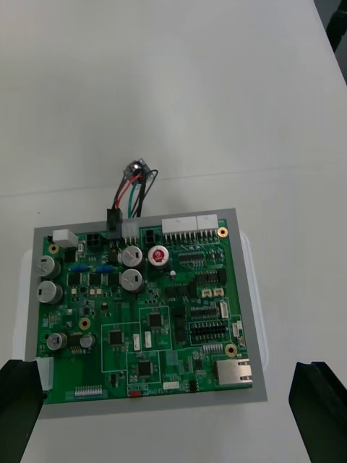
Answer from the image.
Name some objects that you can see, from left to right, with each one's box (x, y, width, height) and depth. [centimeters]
gray rectangular tray: [25, 209, 242, 209]; 21.8 cm
green circuit board: [37, 221, 215, 183]; 23.2 cm

